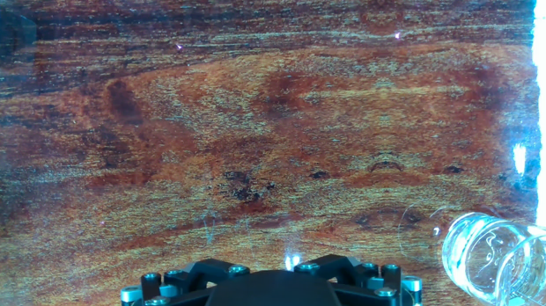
depth from camera for the spot at pixel (487, 148) 0.450 m.
What is the depth value of the spot at pixel (193, 105)? 0.446 m.
How far away from the viewer does the spot at pixel (201, 116) sit? 0.446 m.
I'd like the distance from the camera to the spot at pixel (402, 206). 0.449 m.
is the spot at pixel (342, 229) closer than 0.22 m to the camera
Reply YES or NO. NO.
Could you estimate how far the spot at pixel (43, 164) is from the camera? 0.445 m.
